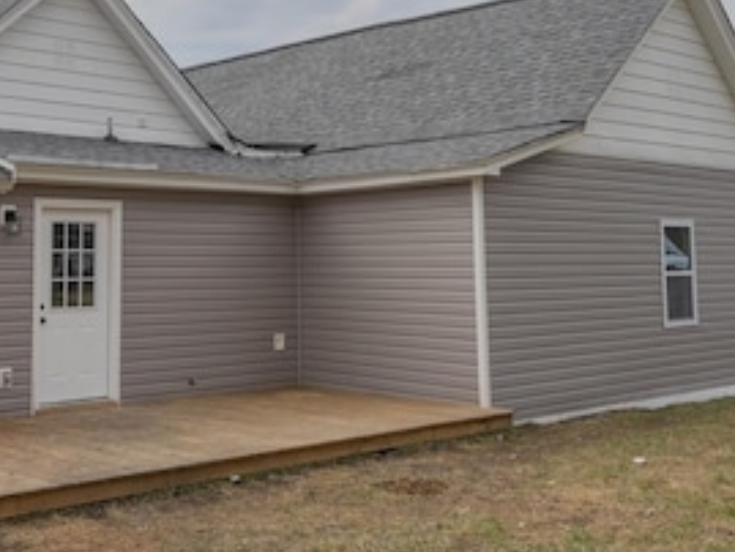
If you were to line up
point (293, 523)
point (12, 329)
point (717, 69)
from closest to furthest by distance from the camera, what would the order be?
1. point (293, 523)
2. point (12, 329)
3. point (717, 69)

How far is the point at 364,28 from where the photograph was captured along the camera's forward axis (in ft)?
48.4

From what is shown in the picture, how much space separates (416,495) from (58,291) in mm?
4166

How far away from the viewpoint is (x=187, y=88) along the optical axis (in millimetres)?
11190

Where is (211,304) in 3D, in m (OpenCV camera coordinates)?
(-1.72, 0.31, 10.30)

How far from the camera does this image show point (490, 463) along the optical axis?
8.13 metres

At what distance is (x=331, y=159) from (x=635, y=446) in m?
4.48

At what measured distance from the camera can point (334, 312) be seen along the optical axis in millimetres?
10753

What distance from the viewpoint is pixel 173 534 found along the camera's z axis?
227 inches

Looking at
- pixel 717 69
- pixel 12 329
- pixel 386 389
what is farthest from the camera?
pixel 717 69

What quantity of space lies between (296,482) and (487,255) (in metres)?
3.31

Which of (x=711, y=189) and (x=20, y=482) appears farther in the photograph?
(x=711, y=189)

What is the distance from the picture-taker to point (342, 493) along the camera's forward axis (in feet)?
22.6

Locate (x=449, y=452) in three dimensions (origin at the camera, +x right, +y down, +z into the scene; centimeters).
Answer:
(66, 149, 855)

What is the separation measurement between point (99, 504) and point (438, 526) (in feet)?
7.35

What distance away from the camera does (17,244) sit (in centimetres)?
855

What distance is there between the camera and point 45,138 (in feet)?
32.5

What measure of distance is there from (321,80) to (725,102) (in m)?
5.40

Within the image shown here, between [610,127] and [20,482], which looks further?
[610,127]

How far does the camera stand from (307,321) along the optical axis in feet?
36.3

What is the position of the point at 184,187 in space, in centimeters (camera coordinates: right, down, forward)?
(-194, -93, 977)

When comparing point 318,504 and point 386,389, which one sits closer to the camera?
point 318,504

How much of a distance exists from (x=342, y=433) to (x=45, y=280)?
10.4ft
